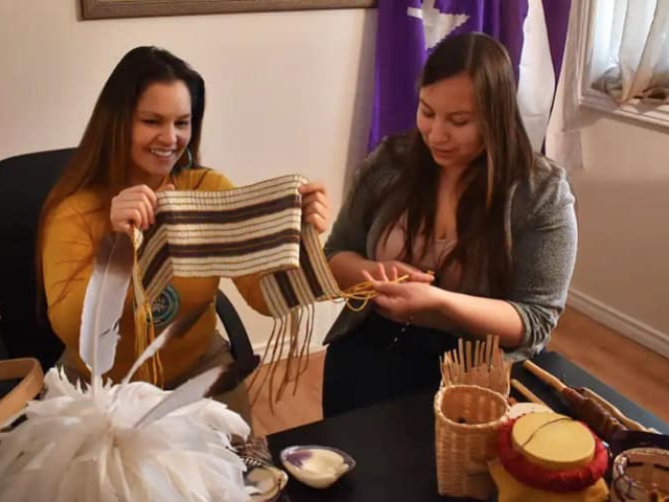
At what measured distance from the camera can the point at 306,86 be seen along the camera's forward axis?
7.96 feet

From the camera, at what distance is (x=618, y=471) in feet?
3.10

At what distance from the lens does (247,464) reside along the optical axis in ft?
3.35

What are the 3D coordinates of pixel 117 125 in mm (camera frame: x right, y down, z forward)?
(-403, -233, 1485)

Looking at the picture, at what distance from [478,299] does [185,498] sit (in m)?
0.78

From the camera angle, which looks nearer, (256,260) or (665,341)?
(256,260)

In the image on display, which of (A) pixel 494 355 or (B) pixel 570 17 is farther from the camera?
(B) pixel 570 17

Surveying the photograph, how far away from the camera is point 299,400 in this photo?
2.50 m

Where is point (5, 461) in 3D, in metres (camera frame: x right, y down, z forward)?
(-0.33, 0.21, 0.79)

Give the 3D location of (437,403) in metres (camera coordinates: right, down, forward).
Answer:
(0.14, 0.20, 1.07)

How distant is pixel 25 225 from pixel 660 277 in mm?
2141

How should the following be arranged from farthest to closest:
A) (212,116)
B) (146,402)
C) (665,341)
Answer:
1. (665,341)
2. (212,116)
3. (146,402)

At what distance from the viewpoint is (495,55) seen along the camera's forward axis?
151 centimetres

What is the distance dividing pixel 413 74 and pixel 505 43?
1.20 feet

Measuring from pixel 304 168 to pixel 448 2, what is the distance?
2.20 feet

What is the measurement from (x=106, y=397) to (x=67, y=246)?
0.67m

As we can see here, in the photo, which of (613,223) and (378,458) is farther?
(613,223)

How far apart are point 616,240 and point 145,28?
183 centimetres

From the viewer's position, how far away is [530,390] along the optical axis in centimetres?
130

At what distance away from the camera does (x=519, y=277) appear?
1541mm

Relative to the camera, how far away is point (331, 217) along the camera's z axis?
2687mm

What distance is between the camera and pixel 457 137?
1522mm

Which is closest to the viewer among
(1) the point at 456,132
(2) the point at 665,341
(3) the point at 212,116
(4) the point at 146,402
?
(4) the point at 146,402
